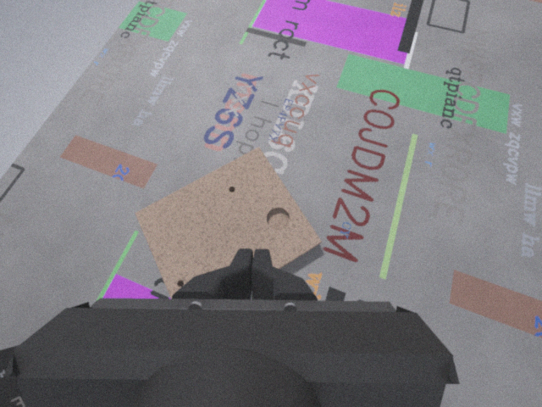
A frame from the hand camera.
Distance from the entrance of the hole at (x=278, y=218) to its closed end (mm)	4
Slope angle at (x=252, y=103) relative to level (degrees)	0
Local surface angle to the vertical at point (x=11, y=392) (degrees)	0
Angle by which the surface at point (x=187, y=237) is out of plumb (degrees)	90
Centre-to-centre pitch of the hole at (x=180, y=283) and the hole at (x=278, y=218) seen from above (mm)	79
